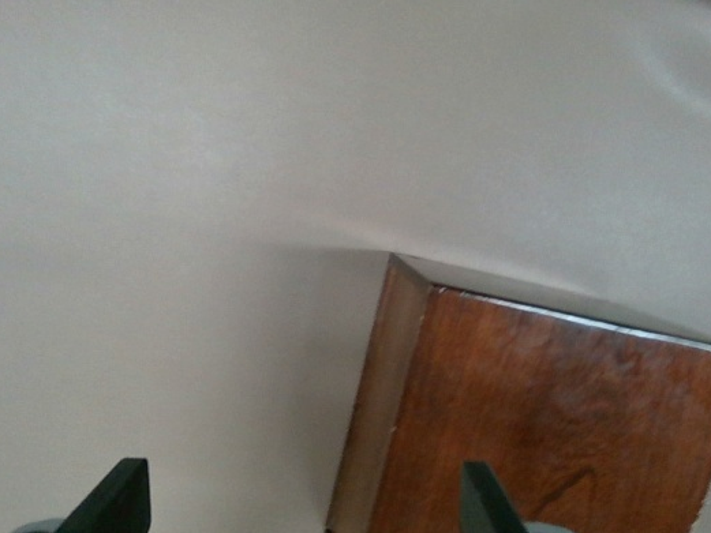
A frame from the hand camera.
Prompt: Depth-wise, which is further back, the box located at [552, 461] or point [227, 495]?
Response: Farther: point [227, 495]

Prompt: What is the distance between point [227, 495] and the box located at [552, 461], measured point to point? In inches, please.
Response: Somewhere around 15 inches.

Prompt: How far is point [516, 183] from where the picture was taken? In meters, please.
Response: Approximately 0.59 meters.

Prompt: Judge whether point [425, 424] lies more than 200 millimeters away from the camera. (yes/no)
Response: Yes

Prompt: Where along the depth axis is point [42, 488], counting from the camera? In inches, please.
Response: Maybe 23 inches.

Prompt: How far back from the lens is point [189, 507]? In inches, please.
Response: Around 24 inches.

